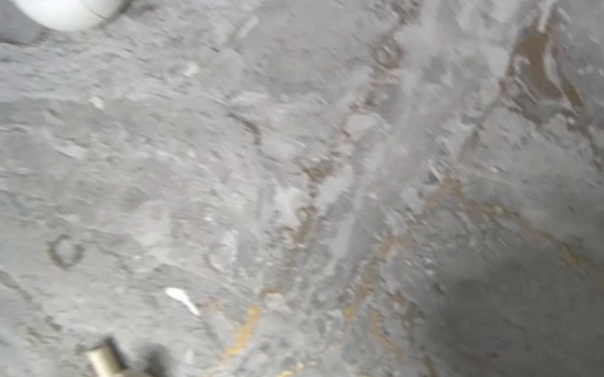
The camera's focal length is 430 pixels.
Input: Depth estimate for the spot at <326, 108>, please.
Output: 15.0 cm.
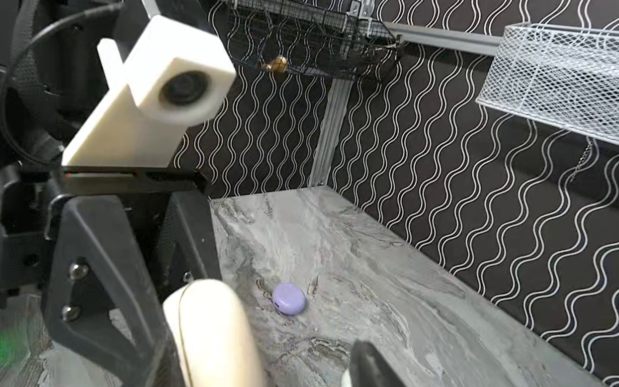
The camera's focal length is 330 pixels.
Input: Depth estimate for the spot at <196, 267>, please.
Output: 14.3 cm.
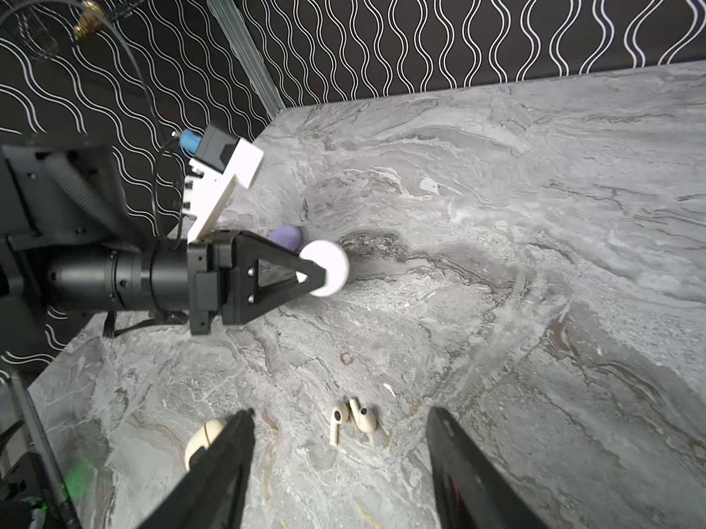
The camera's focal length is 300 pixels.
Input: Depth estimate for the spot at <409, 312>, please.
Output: 29.8 cm.
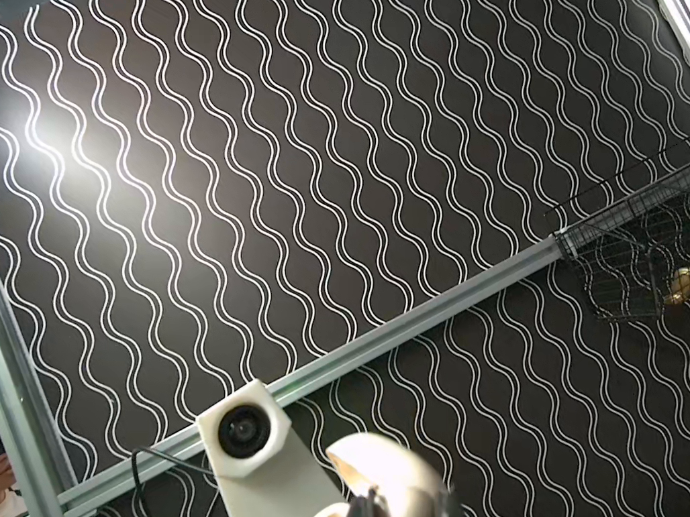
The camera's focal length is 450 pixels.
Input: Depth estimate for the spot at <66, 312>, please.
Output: 57.9 cm.
